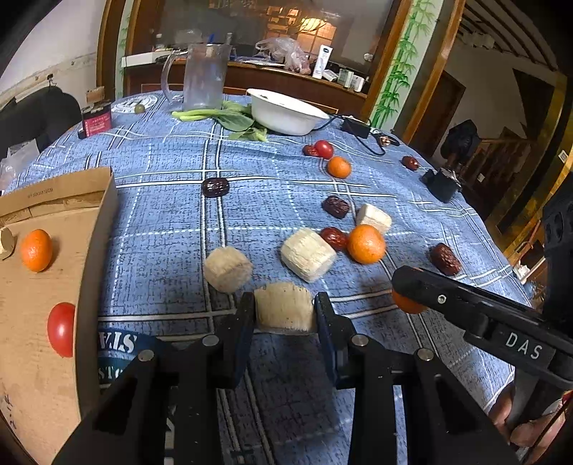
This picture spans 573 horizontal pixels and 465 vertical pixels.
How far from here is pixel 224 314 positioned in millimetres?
127

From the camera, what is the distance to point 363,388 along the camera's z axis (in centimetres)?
5.4

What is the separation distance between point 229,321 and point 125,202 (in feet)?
0.538

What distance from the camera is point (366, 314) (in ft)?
0.502

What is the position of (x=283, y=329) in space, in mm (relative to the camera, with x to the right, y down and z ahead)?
(-1, 44, 104)

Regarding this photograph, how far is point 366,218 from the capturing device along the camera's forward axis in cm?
20.8

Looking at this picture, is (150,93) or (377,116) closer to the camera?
(150,93)

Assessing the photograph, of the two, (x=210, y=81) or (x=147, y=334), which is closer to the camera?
(x=147, y=334)

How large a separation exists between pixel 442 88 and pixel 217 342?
201.50 inches

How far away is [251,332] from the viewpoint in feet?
0.324

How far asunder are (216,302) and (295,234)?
7.0 cm

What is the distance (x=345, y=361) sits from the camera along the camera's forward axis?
7.0 centimetres

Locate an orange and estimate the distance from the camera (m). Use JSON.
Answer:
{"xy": [407, 304], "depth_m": 0.127}

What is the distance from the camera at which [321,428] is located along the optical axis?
3.54 inches

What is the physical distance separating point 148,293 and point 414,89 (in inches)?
49.42

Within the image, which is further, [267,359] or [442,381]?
[267,359]

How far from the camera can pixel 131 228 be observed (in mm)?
150

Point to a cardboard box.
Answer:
(43, 285)

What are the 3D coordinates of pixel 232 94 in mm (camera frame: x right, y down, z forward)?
(-219, -611, 751)
